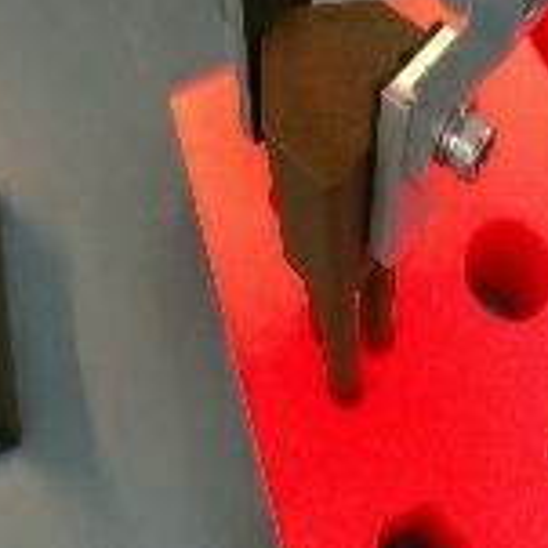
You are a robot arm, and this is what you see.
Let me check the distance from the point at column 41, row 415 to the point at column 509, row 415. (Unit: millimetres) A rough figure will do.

Close to 213 mm.

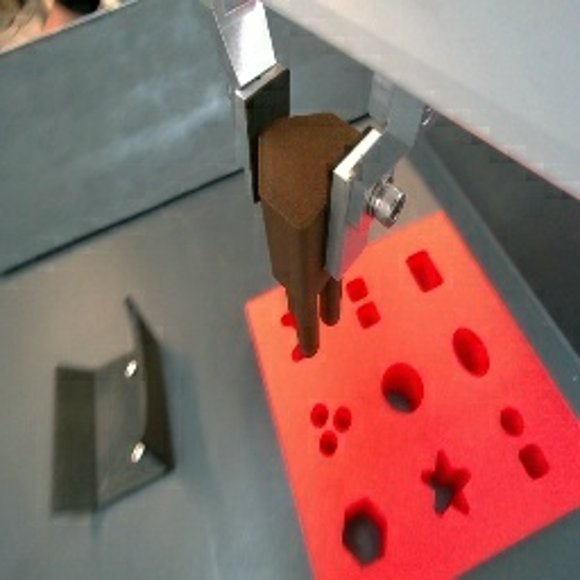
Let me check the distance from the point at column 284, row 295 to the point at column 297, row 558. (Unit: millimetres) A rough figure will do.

Close to 183 mm.

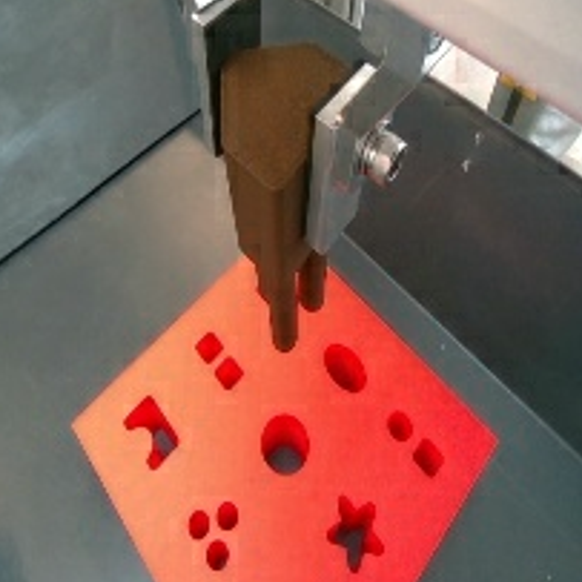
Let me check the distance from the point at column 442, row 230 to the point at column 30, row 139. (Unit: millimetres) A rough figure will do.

Close to 440 mm.

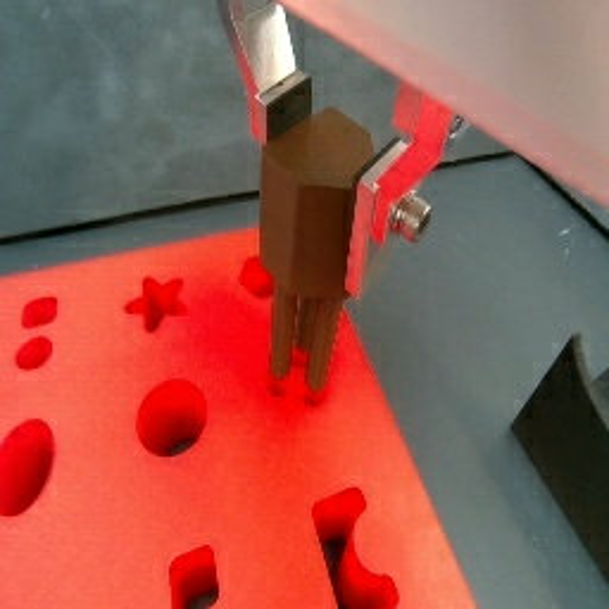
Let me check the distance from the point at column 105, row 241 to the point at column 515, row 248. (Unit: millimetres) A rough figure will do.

Close to 400 mm.

